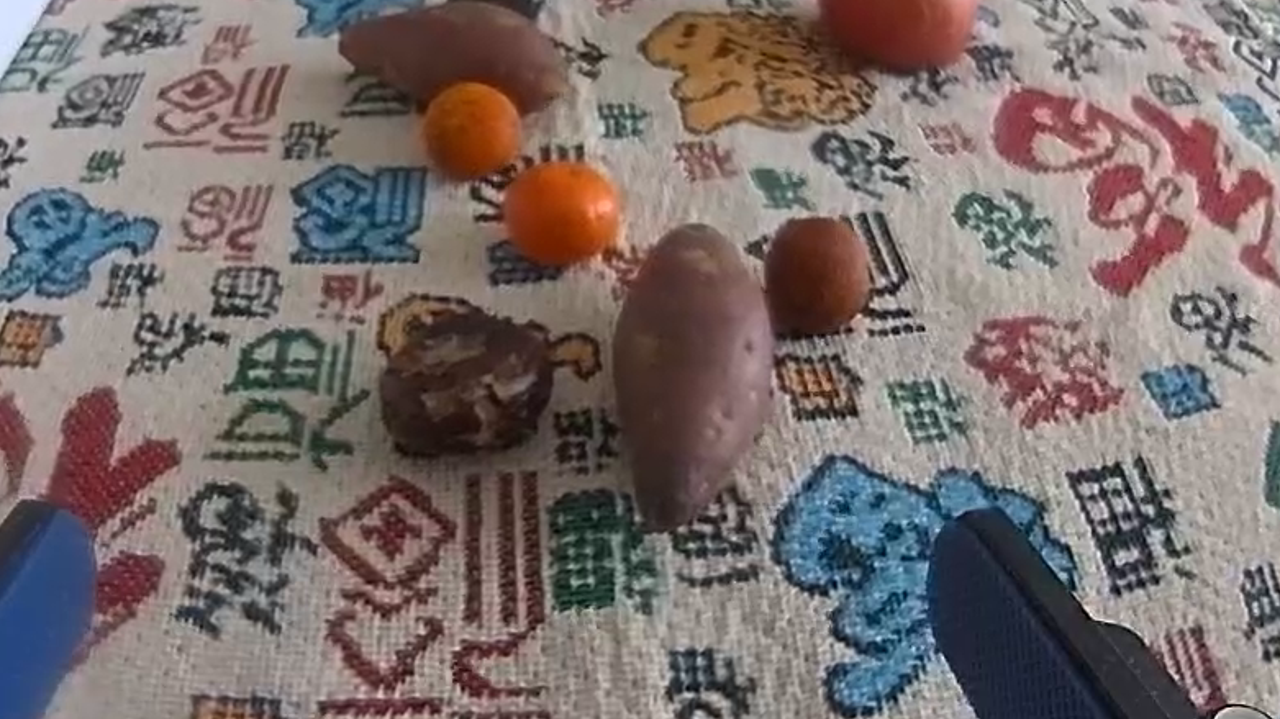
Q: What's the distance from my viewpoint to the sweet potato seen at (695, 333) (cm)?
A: About 22.4 centimetres.
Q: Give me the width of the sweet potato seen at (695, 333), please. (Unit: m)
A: About 0.036 metres.
